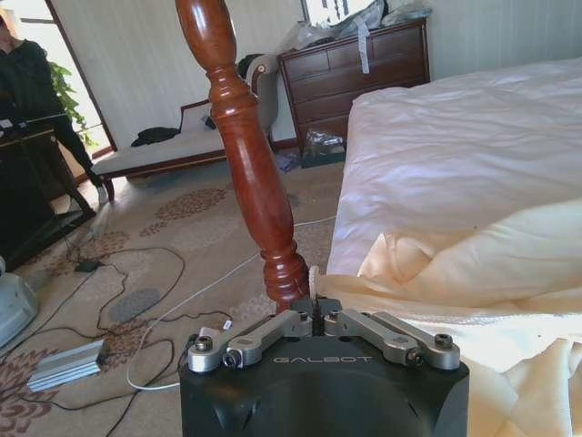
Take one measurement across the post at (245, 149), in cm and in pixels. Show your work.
Real span ≈ 7.9 cm
Edges: (226, 156), (268, 142)
Apparent span = √((268 - 226)² + (156 - 142)²) = 44 px
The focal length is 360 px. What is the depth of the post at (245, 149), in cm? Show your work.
Depth = focal length · real span / apparent span = 360 · 7.9 / 44 = 64.6 cm
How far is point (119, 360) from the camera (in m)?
1.37
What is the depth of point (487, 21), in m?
3.01
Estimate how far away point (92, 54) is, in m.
3.64
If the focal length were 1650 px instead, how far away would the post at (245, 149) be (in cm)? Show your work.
Depth = focal length · real span / apparent span = 1650 · 7.9 / 44 = 296.2 cm
